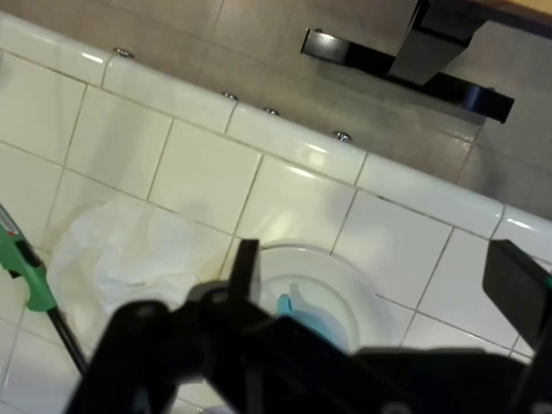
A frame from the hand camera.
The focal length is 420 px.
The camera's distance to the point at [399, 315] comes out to 469 millimetres.
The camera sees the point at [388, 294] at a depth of 468 millimetres.
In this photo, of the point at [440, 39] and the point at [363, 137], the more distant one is the point at [363, 137].
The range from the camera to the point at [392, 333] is 472 millimetres.
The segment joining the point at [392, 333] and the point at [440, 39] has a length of 503 millimetres.
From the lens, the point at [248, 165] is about 477 millimetres away.
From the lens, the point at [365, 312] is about 461 millimetres away.
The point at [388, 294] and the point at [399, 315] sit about 27 millimetres from each other.
